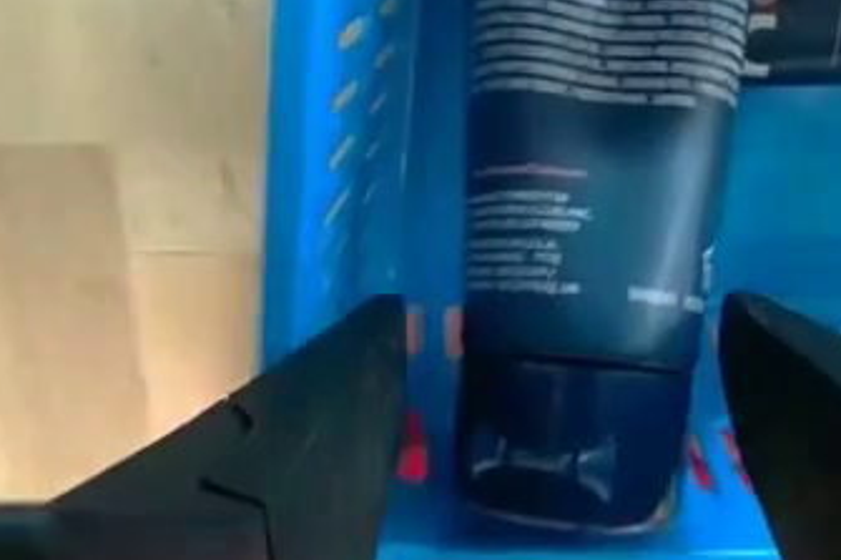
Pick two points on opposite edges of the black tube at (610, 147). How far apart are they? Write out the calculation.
Actual size ≈ 3.1 cm
Endpoints: (466, 133), (724, 159)
Apparent size = √((724 − 466)² + (159 − 133)²) = 259 px
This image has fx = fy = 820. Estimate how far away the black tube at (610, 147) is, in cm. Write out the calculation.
Distance from the camera = focal length × actual size ÷ apparent size = 820 × 3.1 ÷ 259 = 9.8 cm
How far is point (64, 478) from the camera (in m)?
0.159
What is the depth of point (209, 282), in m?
0.148
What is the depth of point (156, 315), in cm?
14.9
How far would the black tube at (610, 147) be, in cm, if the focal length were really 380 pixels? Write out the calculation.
Distance from the camera = focal length × actual size ÷ apparent size = 380 × 3.1 ÷ 259 = 4.5 cm
